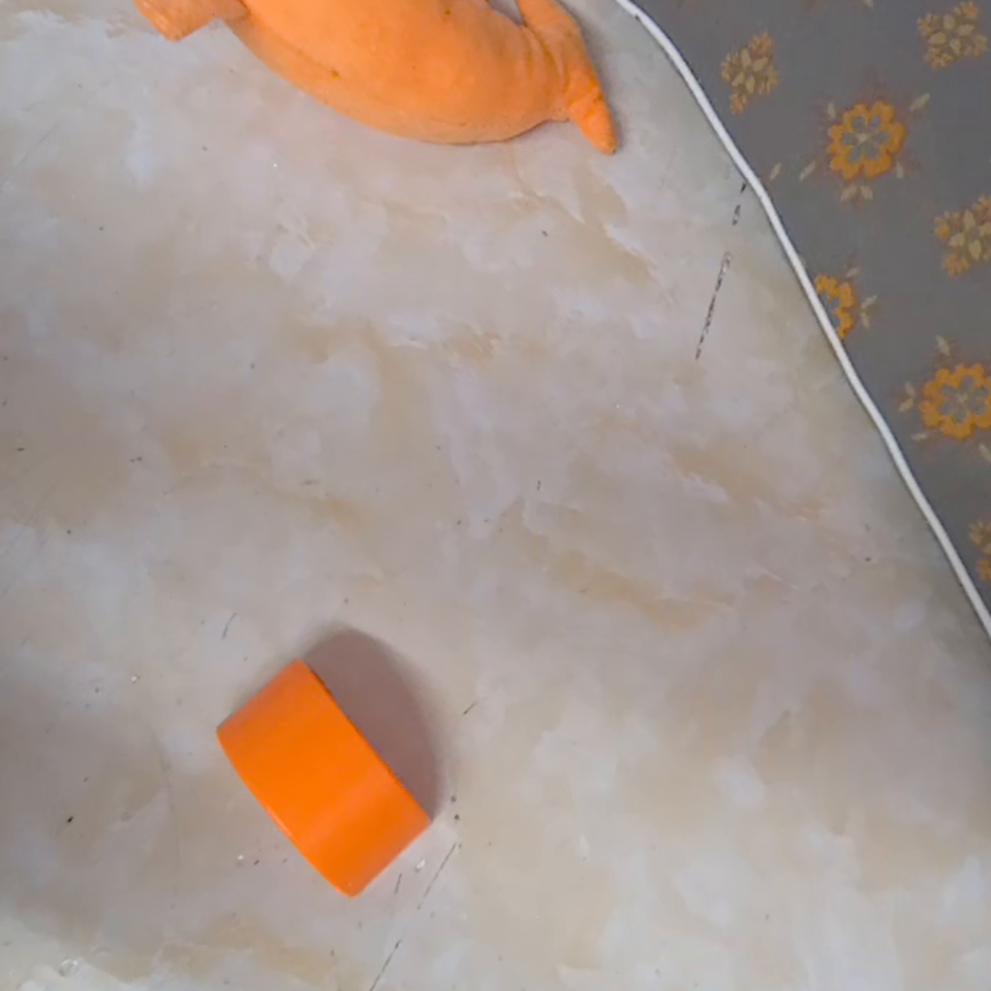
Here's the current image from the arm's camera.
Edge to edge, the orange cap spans 3.1cm.
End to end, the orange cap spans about 6.0cm.
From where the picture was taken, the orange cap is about 27.0cm away.
